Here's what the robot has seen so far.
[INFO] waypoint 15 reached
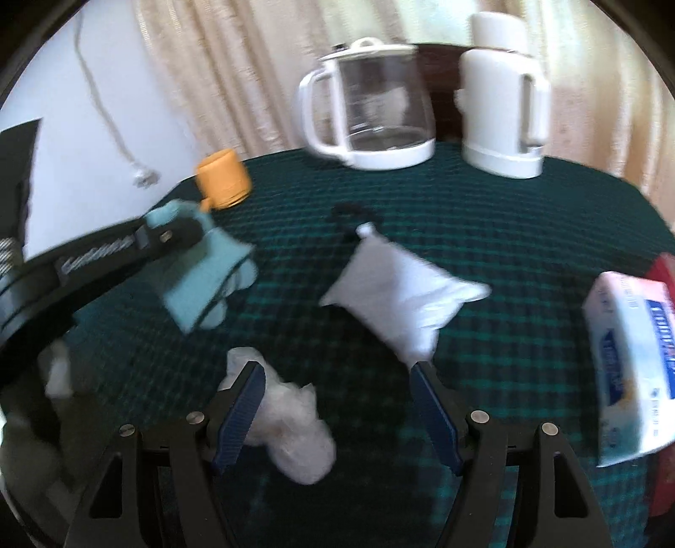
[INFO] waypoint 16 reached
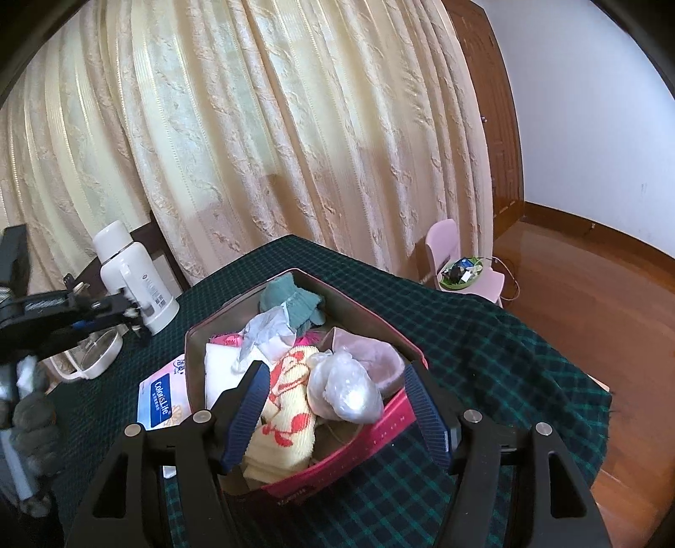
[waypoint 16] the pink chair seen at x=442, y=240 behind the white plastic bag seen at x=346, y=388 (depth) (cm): 85.5
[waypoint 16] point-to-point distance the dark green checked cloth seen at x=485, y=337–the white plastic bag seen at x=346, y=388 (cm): 15.2
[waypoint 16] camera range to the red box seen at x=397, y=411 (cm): 15.8
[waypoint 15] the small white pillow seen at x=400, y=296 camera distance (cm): 15.4
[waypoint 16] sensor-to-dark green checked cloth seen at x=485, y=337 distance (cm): 21.5
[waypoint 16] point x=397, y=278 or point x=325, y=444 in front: point x=325, y=444
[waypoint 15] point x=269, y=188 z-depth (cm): 37.0
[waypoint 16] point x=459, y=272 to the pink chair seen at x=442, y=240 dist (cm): 16.1
